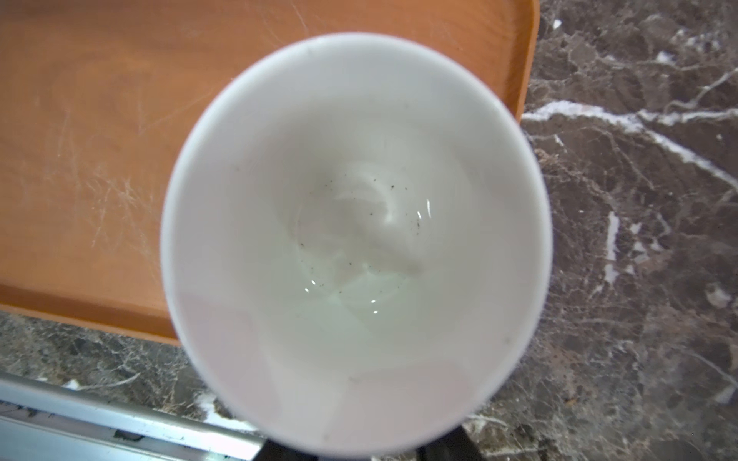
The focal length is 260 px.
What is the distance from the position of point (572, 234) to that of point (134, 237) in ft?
0.808

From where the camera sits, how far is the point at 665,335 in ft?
0.508

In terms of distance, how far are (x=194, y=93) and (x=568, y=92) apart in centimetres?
21.1

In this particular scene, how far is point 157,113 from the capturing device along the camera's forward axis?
139 mm

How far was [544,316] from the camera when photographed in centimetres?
15.2

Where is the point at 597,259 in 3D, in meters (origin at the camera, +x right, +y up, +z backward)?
(0.137, -0.016, -0.153)

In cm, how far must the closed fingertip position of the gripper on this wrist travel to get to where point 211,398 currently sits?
10.7

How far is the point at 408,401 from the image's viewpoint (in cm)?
6.3

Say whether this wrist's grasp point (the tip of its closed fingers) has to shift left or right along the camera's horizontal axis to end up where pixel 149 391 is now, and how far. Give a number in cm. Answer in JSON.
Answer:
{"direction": "left", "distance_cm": 12.1}

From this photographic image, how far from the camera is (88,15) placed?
0.138 metres

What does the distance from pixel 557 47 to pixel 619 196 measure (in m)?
0.089

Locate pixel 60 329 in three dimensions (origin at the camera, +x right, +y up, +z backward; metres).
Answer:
(-0.169, -0.052, -0.143)

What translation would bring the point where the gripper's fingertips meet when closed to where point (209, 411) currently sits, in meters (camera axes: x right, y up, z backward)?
(-0.087, -0.045, -0.052)

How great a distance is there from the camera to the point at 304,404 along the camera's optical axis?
0.063m

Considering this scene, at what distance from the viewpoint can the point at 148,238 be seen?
0.459ft

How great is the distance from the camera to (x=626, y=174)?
0.153 m

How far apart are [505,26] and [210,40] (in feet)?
0.533

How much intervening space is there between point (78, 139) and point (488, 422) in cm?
27.1

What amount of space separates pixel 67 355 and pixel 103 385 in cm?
2.5

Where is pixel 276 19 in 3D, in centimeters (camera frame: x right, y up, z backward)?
(-4.9, 10.7, -14.1)

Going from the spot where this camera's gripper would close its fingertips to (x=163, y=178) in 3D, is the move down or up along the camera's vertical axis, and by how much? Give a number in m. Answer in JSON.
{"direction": "up", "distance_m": 0.077}

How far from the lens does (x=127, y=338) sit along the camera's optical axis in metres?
0.145
